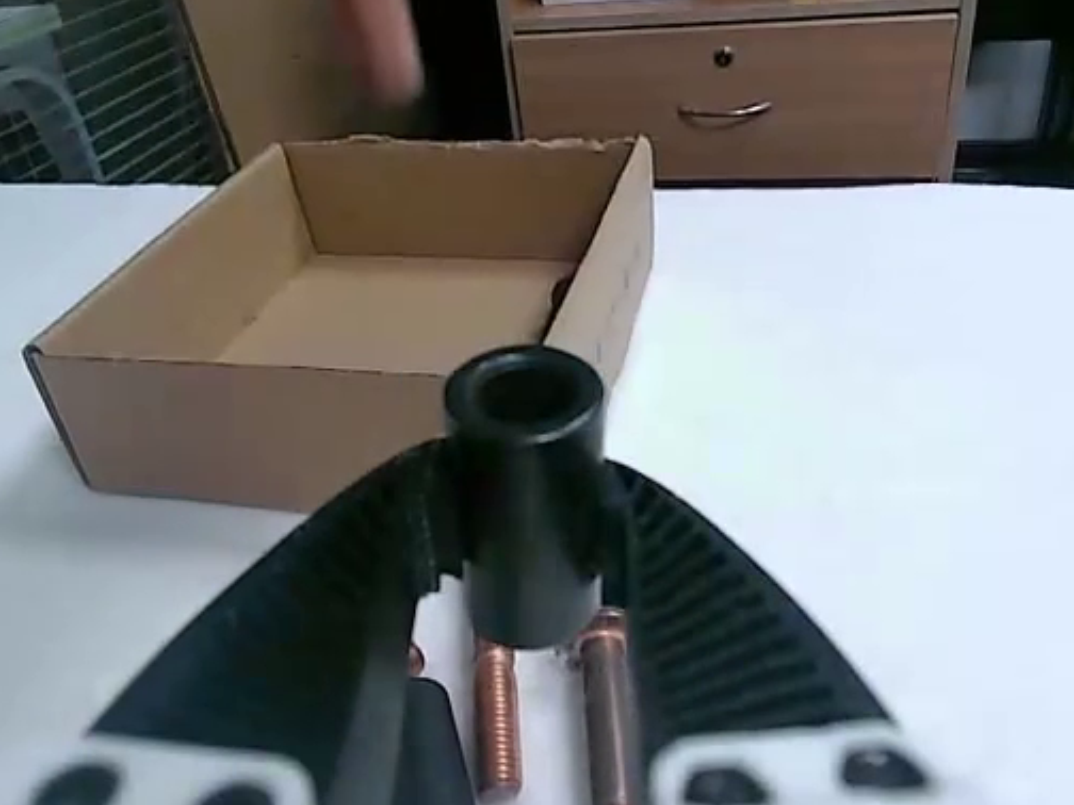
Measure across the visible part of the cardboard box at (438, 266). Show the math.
Real size: about 20.5 cm
Endpoints: (56, 428), (651, 176)
Size in pixels = sqrt((651 - 56)^2 + (428 - 176)^2) = 646 px
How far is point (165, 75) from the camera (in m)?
1.260
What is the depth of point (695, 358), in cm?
32.5
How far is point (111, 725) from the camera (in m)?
0.080
